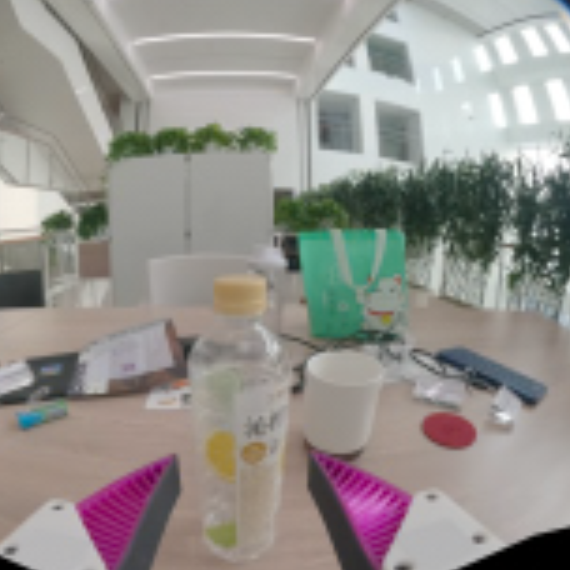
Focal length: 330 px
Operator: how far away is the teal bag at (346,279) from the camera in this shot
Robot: Somewhere near 0.738 m.
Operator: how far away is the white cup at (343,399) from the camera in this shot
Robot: Somewhere near 0.318 m.
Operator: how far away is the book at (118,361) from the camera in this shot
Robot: Somewhere near 0.543 m.
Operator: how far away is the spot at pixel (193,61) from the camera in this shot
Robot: Somewhere near 6.726 m.
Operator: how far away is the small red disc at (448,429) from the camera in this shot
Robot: Somewhere near 0.393 m.
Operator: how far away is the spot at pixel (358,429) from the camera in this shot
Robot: Somewhere near 0.330 m.
